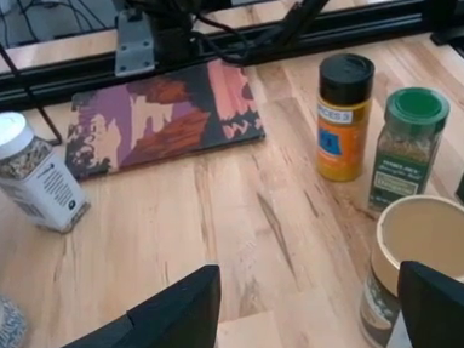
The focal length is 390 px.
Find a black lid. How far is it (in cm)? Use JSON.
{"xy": [347, 69], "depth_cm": 31.1}
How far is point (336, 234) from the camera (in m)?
0.34
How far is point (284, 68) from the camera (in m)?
0.52
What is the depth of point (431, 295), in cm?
8.7
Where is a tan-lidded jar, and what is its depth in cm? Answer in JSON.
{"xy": [430, 233], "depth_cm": 21.6}
